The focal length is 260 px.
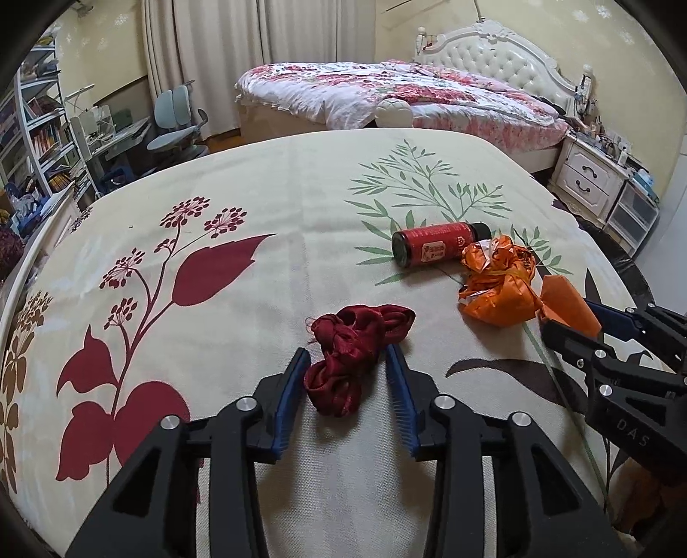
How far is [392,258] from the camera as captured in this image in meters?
0.173

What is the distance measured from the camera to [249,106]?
4.418ft

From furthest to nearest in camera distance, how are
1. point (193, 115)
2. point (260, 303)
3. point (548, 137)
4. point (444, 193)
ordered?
point (193, 115) > point (548, 137) > point (444, 193) > point (260, 303)

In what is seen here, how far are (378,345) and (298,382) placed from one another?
3.9 cm

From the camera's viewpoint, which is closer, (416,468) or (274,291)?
(416,468)

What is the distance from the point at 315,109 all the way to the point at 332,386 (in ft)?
2.557

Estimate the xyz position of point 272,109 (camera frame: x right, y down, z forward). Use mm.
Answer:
(-334, -827, 977)

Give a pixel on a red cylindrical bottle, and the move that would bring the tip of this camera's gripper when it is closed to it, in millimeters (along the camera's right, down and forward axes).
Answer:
(437, 247), offset (57, -60, 23)

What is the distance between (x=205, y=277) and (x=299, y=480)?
142 mm

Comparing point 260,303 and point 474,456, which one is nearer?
point 474,456

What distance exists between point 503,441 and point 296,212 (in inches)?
8.06

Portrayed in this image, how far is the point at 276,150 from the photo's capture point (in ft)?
1.010

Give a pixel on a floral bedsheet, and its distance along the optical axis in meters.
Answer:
[266, 180], 0.250 meters

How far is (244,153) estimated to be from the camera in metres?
0.313

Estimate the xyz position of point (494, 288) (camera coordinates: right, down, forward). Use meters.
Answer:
(0.081, 0.000, 0.128)

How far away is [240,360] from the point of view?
0.128 meters

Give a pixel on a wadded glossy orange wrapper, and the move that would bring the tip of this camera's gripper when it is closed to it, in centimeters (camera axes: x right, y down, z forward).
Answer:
(498,283), offset (8.3, -3.8, -0.5)

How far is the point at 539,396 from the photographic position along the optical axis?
108 millimetres

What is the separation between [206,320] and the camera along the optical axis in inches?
5.69

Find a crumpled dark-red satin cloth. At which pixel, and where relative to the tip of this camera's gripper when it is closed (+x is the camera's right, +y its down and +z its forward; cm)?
(354, 348), offset (0.4, -1.0, -2.5)

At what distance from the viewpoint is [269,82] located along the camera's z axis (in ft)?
3.343
